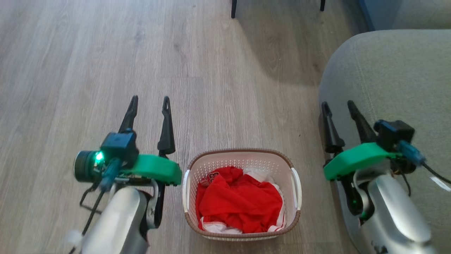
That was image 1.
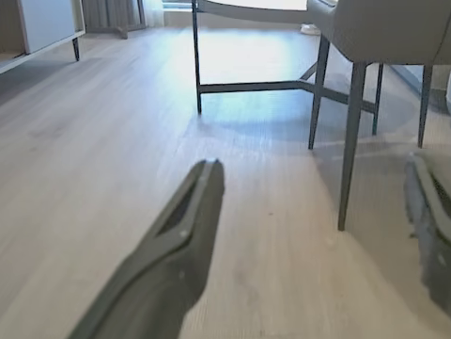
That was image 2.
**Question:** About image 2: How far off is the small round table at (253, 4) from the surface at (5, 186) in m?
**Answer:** about 0.90m

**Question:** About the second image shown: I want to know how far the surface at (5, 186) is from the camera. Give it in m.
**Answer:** about 1.43m

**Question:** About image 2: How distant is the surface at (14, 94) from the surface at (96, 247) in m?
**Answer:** about 1.31m

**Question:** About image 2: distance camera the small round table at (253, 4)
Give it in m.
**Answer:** about 1.47m

